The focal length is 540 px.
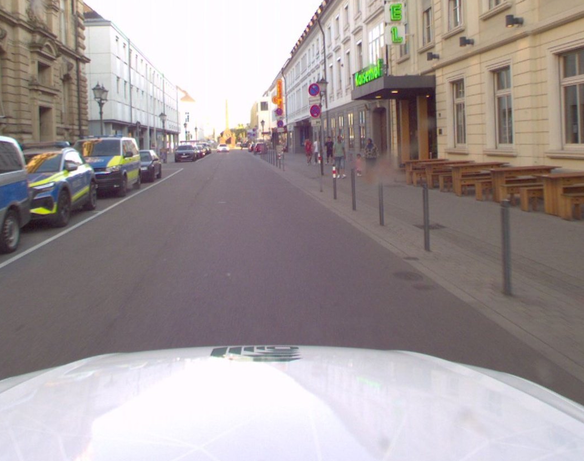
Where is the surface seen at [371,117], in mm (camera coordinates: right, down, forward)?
(4263, -6191, 29497)

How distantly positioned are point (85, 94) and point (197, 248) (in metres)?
29.9

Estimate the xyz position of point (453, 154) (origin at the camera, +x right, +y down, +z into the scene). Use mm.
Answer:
(5346, -2571, 18354)

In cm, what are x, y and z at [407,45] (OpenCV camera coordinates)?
(500, -804, 2311)

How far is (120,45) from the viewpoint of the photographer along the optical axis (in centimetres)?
4395

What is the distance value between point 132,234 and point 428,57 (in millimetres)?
13639

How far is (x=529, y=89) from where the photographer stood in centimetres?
1354

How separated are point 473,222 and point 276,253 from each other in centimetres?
437

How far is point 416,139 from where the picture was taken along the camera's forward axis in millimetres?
25027

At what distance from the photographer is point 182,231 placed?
9.52 meters

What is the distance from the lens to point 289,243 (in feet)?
27.7

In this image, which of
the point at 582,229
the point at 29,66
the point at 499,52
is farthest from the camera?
the point at 29,66

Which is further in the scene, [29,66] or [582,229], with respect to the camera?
[29,66]

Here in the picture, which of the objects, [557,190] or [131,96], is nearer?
[557,190]

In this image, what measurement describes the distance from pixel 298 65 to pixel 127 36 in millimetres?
19736

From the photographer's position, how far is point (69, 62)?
3025 centimetres

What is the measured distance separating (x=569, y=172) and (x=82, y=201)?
10303 millimetres

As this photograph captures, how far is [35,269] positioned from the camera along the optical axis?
700 centimetres

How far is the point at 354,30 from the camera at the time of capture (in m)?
30.9

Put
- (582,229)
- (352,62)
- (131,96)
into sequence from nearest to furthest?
(582,229) → (352,62) → (131,96)

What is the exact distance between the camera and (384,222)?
34.8ft

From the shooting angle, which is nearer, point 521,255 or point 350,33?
point 521,255

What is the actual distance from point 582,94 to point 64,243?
1162 centimetres
